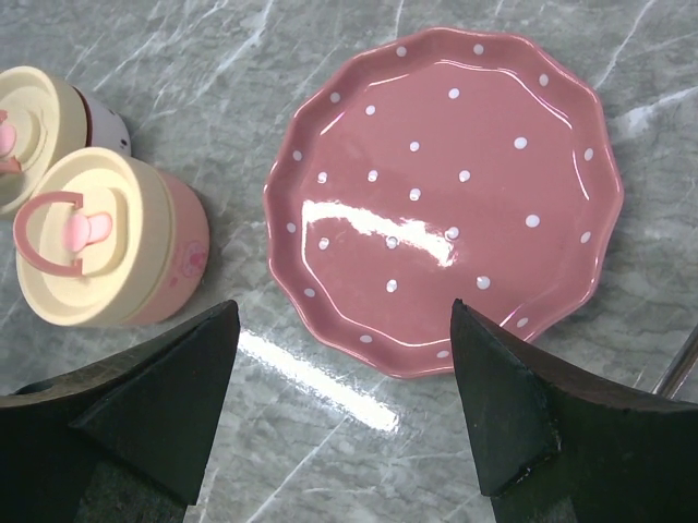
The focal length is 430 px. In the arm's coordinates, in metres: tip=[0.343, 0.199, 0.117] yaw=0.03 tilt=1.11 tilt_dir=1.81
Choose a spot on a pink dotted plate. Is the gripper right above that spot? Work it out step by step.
Pink dotted plate: pixel (447, 171)
Going straight down, the gripper lands at: (417, 323)
Gap right in the picture ≈ 0.021 m
Gap up in the picture ≈ 0.085 m
Picture right, in the arm's axes = (cos(yaw), sin(yaw)) = (cos(0.03), sin(0.03)) = (1.000, 0.030)
Picture up, in the arm's axes = (-sin(yaw), cos(yaw)) = (-0.030, 1.000)
Move = gap right · picture right + gap up · picture up = 0.021 · (1.000, 0.030) + 0.085 · (-0.030, 1.000) = (0.018, 0.086) m
New position = tip + move = (0.343, 0.199) + (0.018, 0.086) = (0.361, 0.285) m
Distance to move = √(0.018² + 0.086²) = 0.088 m
Lined up (within 0.02 m)? 0.088 ≥ 0.02, so no
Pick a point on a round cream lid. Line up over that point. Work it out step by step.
Round cream lid: pixel (93, 229)
Going straight down, the gripper lands at: (417, 323)
Gap right in the picture ≈ -0.185 m
Gap up in the picture ≈ 0.058 m
Picture right, in the arm's axes = (cos(yaw), sin(yaw)) = (cos(0.03), sin(0.03)) = (1.000, 0.030)
Picture up, in the arm's axes = (-sin(yaw), cos(yaw)) = (-0.030, 1.000)
Move = gap right · picture right + gap up · picture up = -0.185 · (1.000, 0.030) + 0.058 · (-0.030, 1.000) = (-0.187, 0.052) m
New position = tip + move = (0.343, 0.199) + (-0.187, 0.052) = (0.156, 0.251) m
Distance to move = √((-0.187)² + 0.052²) = 0.194 m
Lined up before the move (within 0.02 m)? 0.194 ≥ 0.02, so no
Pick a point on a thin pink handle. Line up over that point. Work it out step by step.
Thin pink handle: pixel (61, 196)
Going straight down, the gripper lands at: (417, 323)
Gap right in the picture ≈ -0.214 m
Gap up in the picture ≈ 0.081 m
Picture right, in the arm's axes = (cos(yaw), sin(yaw)) = (cos(0.03), sin(0.03)) = (1.000, 0.030)
Picture up, in the arm's axes = (-sin(yaw), cos(yaw)) = (-0.030, 1.000)
Move = gap right · picture right + gap up · picture up = -0.214 · (1.000, 0.030) + 0.081 · (-0.030, 1.000) = (-0.216, 0.075) m
New position = tip + move = (0.343, 0.199) + (-0.216, 0.075) = (0.127, 0.274) m
Distance to move = √((-0.216)² + 0.075²) = 0.229 m
Lined up before the move (within 0.02 m)? 0.229 ≥ 0.02, so no
